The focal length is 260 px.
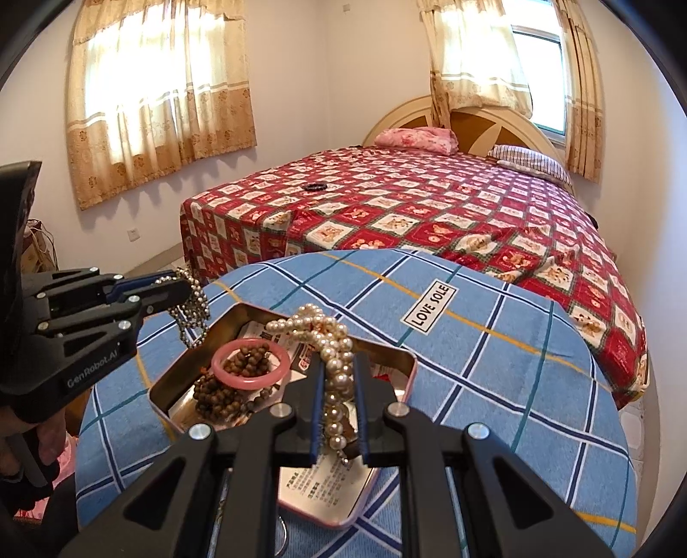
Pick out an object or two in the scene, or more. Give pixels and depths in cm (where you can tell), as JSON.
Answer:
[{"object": "pearl necklace", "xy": [331, 344]}, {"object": "blue checked tablecloth", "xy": [494, 365], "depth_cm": 22.7}, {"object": "open tin", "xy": [172, 386], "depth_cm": 20.8}, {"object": "pink bangle", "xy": [249, 363]}]

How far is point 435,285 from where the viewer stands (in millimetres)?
334

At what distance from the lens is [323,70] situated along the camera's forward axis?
2.039 metres

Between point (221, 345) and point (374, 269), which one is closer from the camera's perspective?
point (221, 345)

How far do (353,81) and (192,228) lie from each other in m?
2.188

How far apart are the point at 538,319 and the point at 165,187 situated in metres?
2.109

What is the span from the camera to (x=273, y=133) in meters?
2.016

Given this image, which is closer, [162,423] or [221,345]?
[162,423]

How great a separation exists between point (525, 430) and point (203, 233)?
1103 mm

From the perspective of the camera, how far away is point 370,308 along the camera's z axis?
31.1 centimetres

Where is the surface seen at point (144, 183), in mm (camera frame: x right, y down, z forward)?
(-1297, -745, 1325)

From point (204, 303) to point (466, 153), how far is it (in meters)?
2.245

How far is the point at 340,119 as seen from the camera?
2.298 metres

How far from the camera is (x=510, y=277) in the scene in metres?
0.344

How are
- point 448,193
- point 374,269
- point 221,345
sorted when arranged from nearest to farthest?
point 221,345
point 374,269
point 448,193

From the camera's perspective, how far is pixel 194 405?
0.216 m

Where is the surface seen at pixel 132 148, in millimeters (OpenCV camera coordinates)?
(-1327, -944, 1141)

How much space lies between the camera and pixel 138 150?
3.882ft
